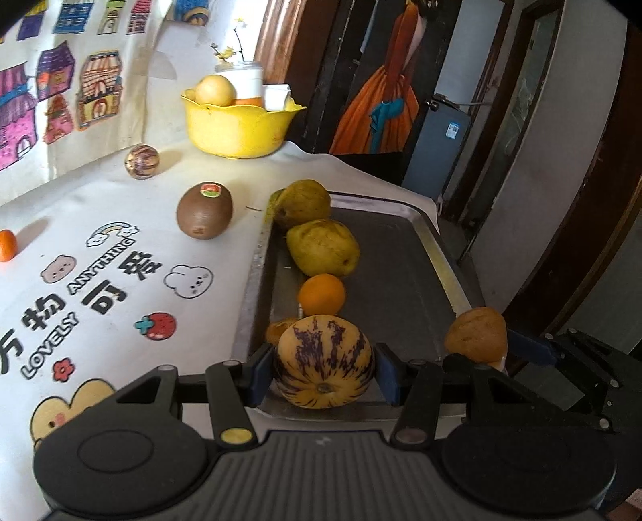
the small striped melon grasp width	4.5 centimetres.
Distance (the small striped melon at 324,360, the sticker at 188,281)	15.1 centimetres.
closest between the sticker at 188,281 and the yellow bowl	The sticker.
